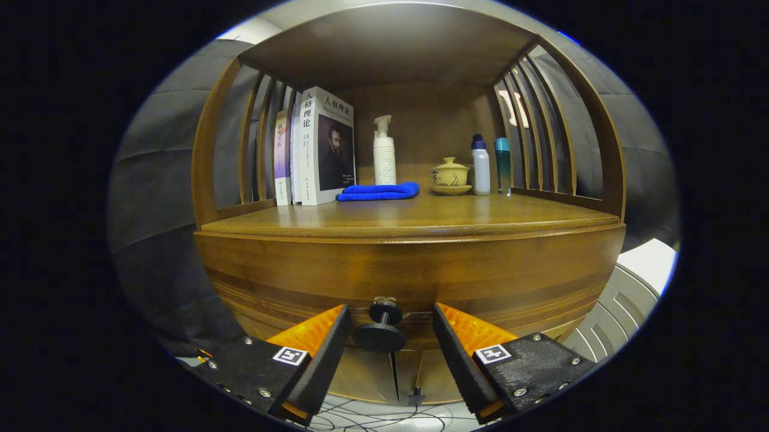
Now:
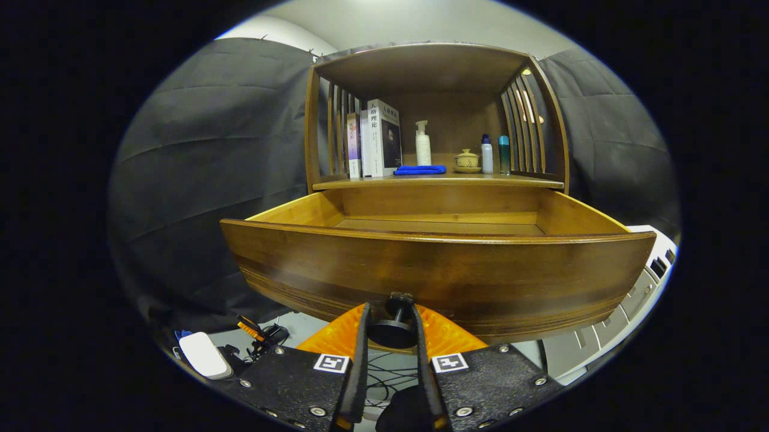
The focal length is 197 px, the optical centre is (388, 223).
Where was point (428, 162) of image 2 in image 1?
[391, 178]
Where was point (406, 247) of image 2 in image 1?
moved
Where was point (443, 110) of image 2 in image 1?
[416, 105]
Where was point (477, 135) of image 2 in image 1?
[465, 138]
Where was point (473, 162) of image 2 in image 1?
[460, 177]
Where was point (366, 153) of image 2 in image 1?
[295, 168]
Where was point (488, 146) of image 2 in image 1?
[482, 153]
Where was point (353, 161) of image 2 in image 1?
[280, 180]
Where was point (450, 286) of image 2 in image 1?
moved
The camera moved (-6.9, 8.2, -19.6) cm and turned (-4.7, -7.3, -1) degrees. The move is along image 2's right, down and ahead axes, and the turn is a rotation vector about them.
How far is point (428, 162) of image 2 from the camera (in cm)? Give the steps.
In image 1: (391, 178)
Lens distortion: too large to triangulate
Depth by eye ≈ 56.0 cm
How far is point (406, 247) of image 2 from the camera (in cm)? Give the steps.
In image 1: it moved, so can't triangulate
Depth by eye ≈ 12.9 cm
